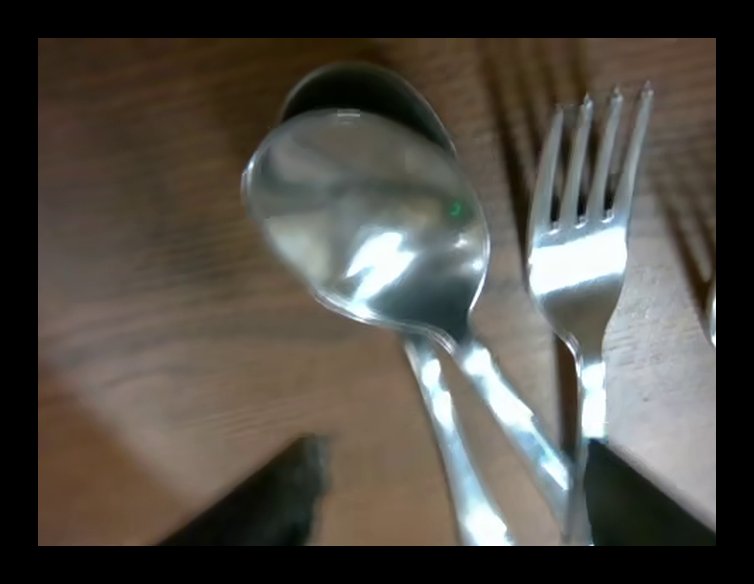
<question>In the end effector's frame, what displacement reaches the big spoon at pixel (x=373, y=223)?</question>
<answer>left by 1 in / up by 2 in / forward by 0 in</answer>
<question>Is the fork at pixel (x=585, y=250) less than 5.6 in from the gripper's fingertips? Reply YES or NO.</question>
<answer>YES</answer>
